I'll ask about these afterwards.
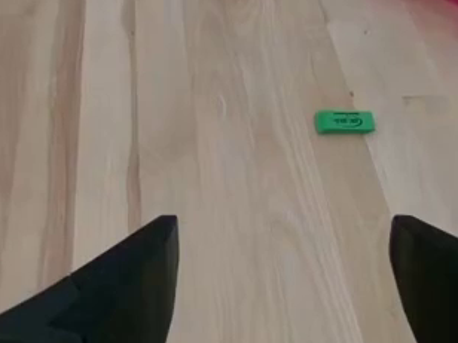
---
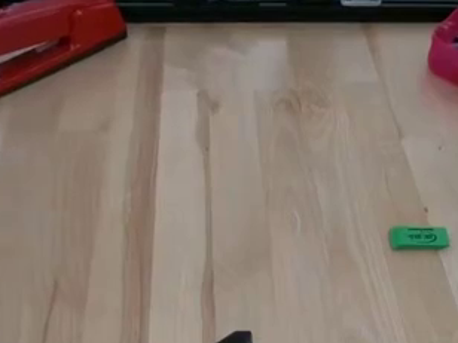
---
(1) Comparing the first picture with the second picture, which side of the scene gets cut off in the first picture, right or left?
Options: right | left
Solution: left
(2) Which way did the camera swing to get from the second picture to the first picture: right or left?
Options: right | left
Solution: right
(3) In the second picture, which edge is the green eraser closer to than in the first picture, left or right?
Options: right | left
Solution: right
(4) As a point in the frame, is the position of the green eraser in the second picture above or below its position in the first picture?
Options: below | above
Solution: below
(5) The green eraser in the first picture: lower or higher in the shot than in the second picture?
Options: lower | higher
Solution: higher
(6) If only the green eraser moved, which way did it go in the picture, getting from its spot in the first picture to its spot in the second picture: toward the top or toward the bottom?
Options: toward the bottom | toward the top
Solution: toward the bottom
